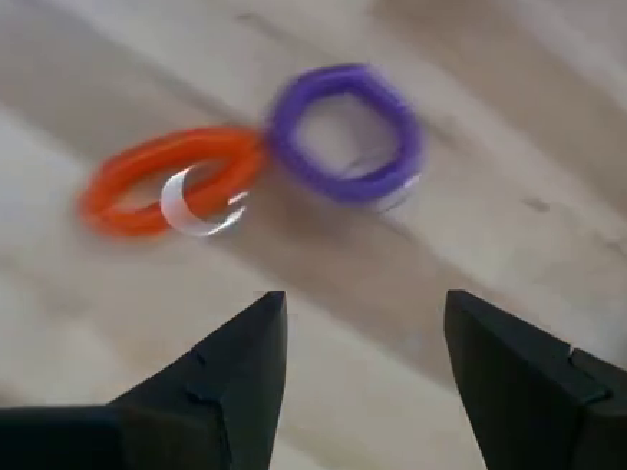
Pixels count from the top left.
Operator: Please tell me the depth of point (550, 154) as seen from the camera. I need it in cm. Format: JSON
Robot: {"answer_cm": 17.7}
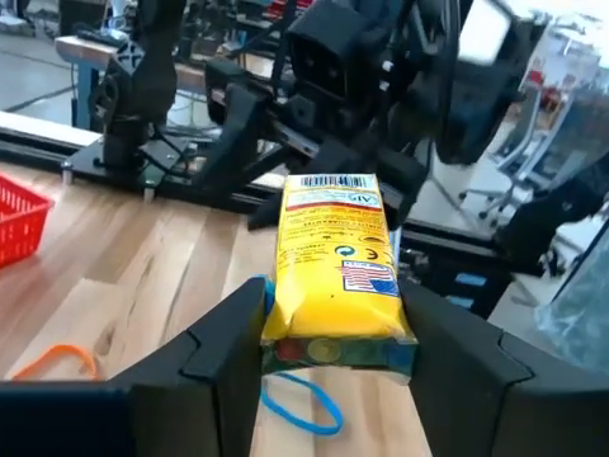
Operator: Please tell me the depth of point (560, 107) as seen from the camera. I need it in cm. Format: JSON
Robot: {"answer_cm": 340.3}
